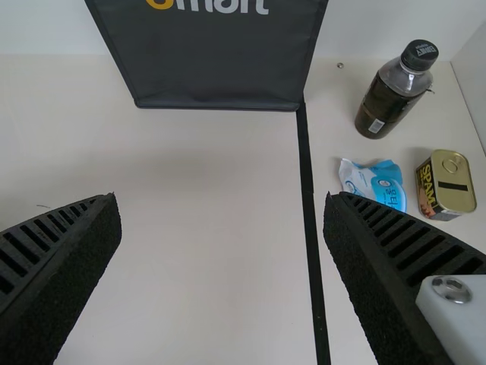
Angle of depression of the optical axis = 65 deg
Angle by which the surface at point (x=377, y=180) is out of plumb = 61 deg
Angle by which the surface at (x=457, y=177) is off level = 2 deg
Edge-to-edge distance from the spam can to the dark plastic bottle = 6.7 centimetres
